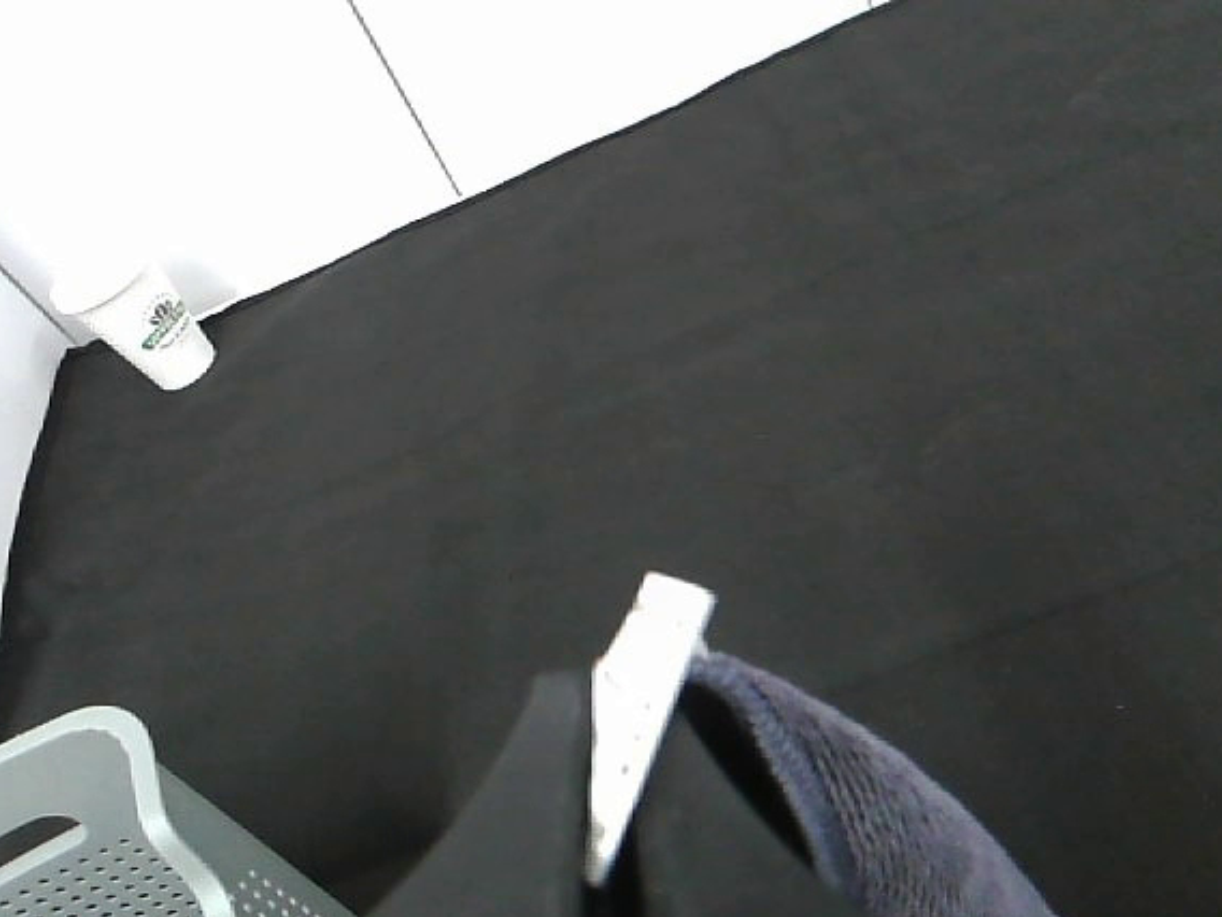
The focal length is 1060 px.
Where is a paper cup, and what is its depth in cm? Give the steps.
Location: (136, 313)
Edge pixels: (114, 350), (167, 279)
Apparent span = sqrt((167 - 114)^2 + (350 - 279)^2) = 89 px
Physical span ≈ 7.3 cm
Distance = focal length * physical span / apparent span = 1060 * 7.3 / 89 = 86.9 cm
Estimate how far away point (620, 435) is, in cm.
68.9
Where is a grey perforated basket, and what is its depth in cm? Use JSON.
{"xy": [50, 903], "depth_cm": 48.7}
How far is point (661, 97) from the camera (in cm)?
94.3
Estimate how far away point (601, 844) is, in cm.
9.2
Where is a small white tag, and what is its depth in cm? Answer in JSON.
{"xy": [637, 676], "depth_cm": 10.3}
